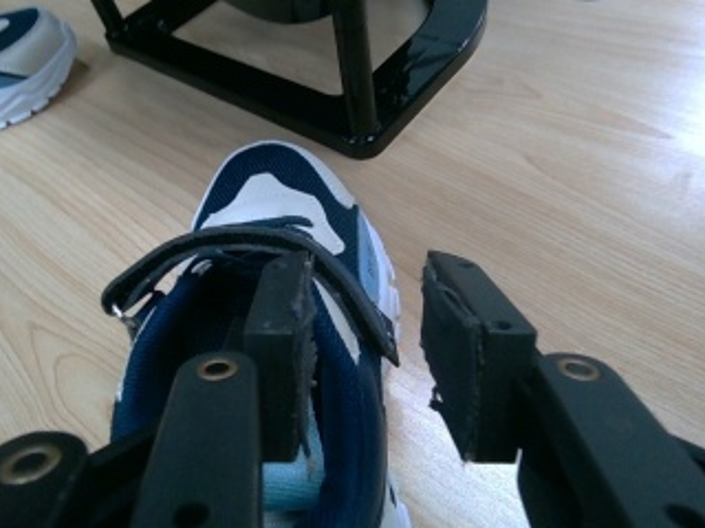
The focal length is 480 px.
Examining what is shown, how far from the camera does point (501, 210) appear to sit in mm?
249

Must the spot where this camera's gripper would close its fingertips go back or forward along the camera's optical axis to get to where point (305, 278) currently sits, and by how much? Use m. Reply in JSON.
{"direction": "back", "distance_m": 0.021}

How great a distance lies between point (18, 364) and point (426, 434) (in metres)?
0.201

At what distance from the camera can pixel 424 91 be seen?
0.958 ft

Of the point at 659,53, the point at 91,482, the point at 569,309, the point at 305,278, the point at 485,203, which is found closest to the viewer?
the point at 91,482

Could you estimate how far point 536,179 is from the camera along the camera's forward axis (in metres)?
0.258

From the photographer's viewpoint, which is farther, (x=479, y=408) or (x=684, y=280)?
(x=684, y=280)

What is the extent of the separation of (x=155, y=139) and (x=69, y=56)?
0.115m

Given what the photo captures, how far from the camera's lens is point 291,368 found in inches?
2.90

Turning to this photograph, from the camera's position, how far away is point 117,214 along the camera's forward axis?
0.916 ft

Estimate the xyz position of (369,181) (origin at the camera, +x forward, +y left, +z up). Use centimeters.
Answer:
(27.0, -0.9, 4.6)

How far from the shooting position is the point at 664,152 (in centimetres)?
25.8

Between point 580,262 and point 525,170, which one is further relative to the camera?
point 525,170

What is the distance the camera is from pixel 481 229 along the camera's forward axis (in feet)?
0.799

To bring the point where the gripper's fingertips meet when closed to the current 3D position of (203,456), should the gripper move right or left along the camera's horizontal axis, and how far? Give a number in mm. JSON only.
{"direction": "left", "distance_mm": 20}

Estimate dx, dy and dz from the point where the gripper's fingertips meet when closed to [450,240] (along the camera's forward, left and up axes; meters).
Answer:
(0.130, -0.046, 0.018)

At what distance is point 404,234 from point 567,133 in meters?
0.113

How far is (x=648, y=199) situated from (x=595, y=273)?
0.054 metres

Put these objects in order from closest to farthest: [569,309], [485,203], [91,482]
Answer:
[91,482], [569,309], [485,203]

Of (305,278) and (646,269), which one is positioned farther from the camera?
(646,269)

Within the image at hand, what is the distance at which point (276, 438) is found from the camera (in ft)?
0.248

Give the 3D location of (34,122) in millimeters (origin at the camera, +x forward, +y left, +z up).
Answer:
(341, 236, 106)

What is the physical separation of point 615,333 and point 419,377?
8.5 cm

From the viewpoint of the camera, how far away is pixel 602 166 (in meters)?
0.258

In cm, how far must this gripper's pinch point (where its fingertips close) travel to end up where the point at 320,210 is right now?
8.9

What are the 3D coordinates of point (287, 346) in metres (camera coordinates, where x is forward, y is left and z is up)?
(0.073, 0.010, -0.013)

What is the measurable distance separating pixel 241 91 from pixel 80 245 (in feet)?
0.460
